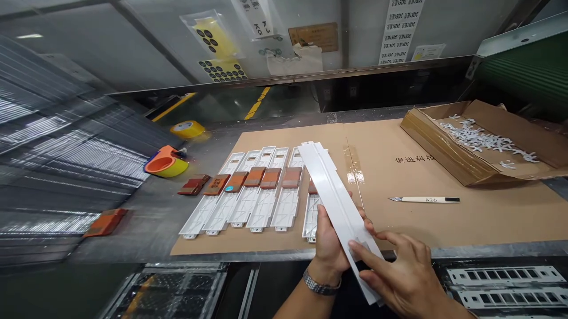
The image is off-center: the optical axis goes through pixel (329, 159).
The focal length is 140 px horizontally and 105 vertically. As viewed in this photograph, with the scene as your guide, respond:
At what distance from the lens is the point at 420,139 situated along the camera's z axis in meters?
0.459

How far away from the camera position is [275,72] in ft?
1.653

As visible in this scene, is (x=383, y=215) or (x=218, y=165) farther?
(x=218, y=165)

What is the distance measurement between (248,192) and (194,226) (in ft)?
0.510

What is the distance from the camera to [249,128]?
65.2 centimetres

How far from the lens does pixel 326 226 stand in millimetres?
214

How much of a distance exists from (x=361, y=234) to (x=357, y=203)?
0.140m

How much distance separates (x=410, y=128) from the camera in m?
0.492

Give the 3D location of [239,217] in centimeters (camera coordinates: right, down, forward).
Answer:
(-22.9, 19.5, 35.8)

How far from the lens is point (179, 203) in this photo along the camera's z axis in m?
0.421

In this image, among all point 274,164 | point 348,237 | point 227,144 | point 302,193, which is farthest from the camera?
point 227,144

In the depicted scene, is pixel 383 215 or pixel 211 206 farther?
pixel 211 206

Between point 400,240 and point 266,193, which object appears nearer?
point 400,240

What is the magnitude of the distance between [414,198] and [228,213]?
0.479 metres

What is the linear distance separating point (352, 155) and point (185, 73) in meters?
0.707

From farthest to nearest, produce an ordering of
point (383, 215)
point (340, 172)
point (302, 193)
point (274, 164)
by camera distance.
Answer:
point (274, 164) > point (340, 172) > point (302, 193) > point (383, 215)

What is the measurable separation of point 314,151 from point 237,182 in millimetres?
294

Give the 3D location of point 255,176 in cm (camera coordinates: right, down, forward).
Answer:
(-22.2, 6.9, 41.9)

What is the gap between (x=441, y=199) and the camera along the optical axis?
0.337 m

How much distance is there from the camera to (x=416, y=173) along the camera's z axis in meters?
0.395

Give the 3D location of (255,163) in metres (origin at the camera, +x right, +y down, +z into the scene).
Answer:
(-0.255, 0.018, 0.479)

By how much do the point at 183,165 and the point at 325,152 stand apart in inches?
22.84

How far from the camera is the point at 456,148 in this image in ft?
1.156
